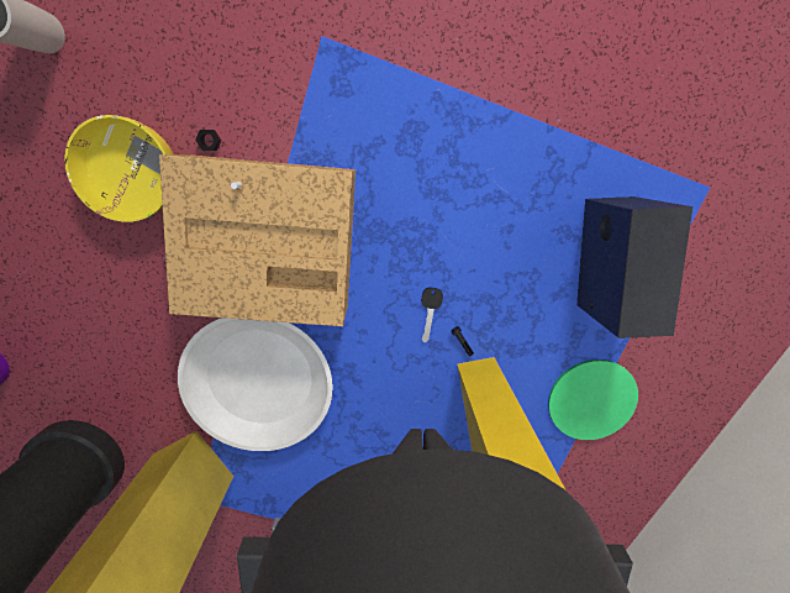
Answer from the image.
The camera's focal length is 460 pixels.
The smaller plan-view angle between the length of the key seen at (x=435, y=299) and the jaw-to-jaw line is 83 degrees.
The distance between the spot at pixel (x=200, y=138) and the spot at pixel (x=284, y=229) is 11 centimeters.
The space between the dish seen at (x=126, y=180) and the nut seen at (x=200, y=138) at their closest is 2 centimeters.
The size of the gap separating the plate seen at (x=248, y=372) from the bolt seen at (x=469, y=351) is 12 centimeters.
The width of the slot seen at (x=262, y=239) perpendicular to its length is 2 centimeters.
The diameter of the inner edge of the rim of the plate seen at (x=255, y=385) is 13 centimeters.
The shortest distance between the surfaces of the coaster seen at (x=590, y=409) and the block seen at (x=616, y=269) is 6 centimeters.
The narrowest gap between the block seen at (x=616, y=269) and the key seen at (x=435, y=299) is 12 centimeters.
